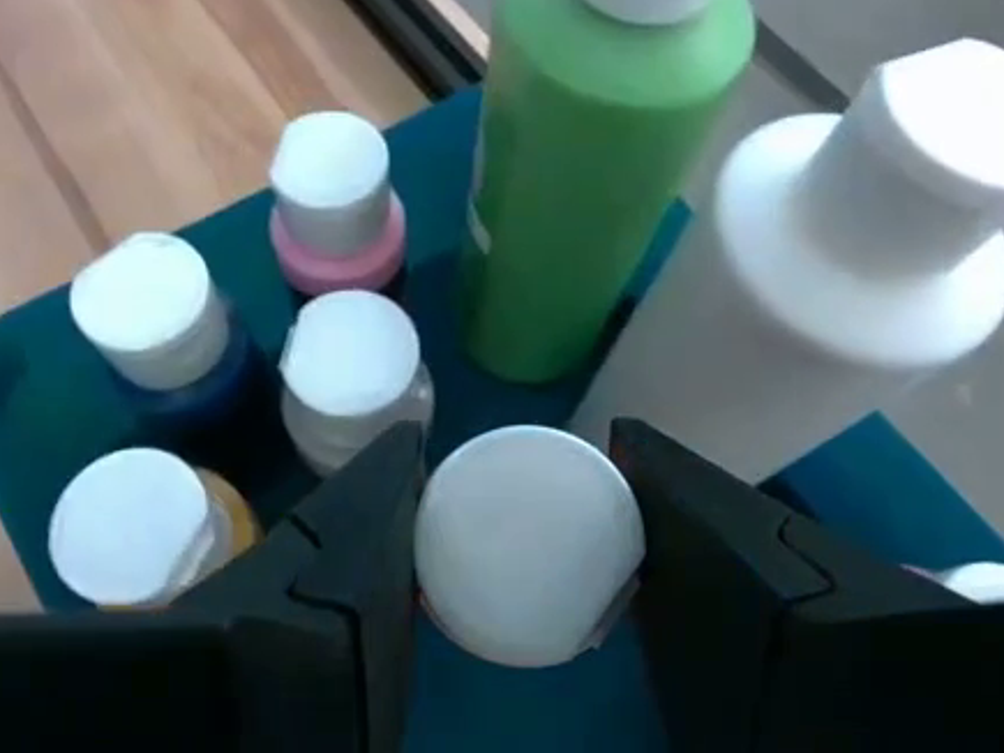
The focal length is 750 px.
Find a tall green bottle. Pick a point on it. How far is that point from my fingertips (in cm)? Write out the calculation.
Where the fingertips would meet: at (532, 459), depth ~ 10.9 cm
Tall green bottle: at (598, 153), depth ~ 14.5 cm
Ahead = object depth - fingertip depth = 14.5 - 10.9 = 3.6 cm
Right of the fingertips ~ 1.6 cm
Down from the fingertips ~ -5.3 cm
Distance = sqrt(ahead**2 + right**2 + down**2) = sqrt(3.6**2 + 1.6**2 + (-5.3)**2) = 6.6 cm
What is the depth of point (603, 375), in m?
0.199
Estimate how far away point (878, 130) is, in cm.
10.0
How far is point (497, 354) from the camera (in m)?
0.239
